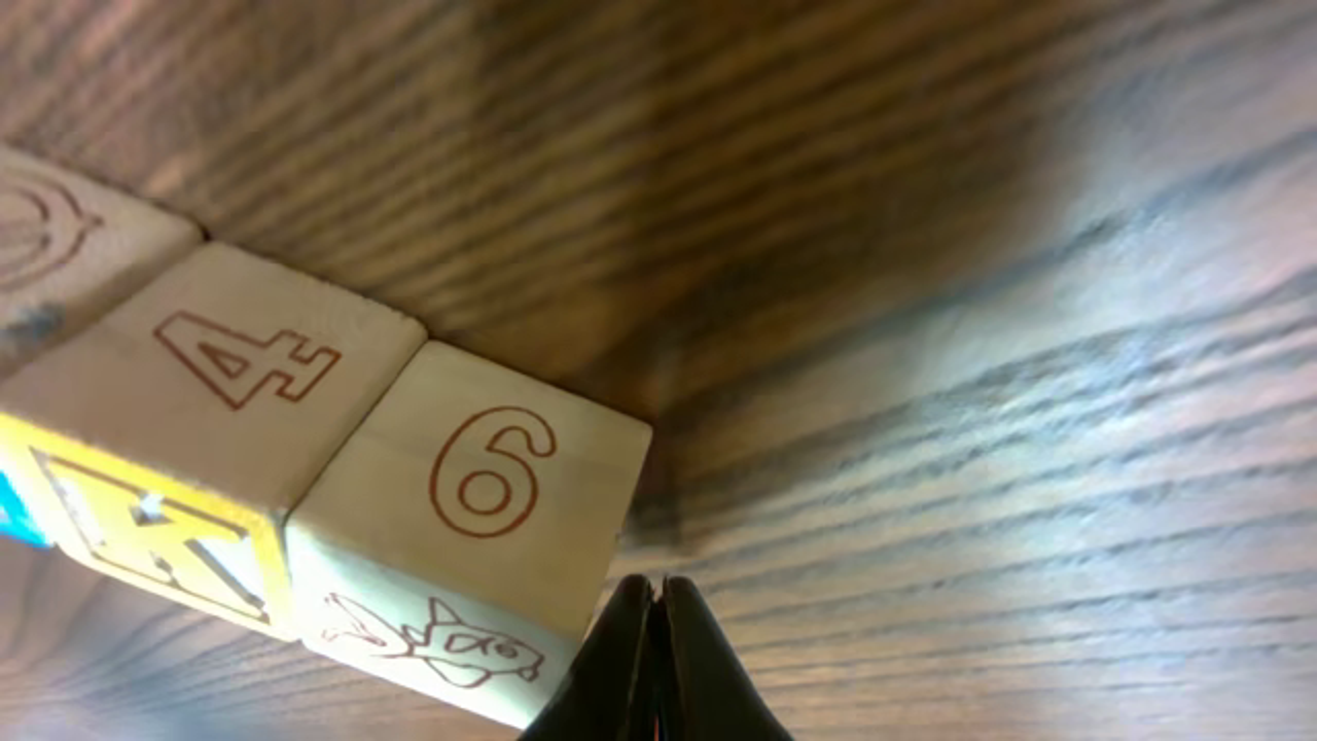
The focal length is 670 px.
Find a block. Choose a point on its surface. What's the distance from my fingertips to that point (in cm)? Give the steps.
Where the fingertips would meet: pixel (651, 613), depth ≈ 9.5 cm
Block: pixel (455, 523), depth ≈ 7.3 cm
Ahead = object depth - fingertip depth = 7.3 - 9.5 = -2.2 cm
Right of the fingertips ≈ -2.1 cm
Down from the fingertips ≈ -1.8 cm
Straight-line distance = √(ahead² + right² + down²) = √((-2.2)² + (-2.1)² + (-1.8)²) = 3.5 cm
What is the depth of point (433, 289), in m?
0.081
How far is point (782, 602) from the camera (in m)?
0.104
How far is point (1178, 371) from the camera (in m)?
0.065
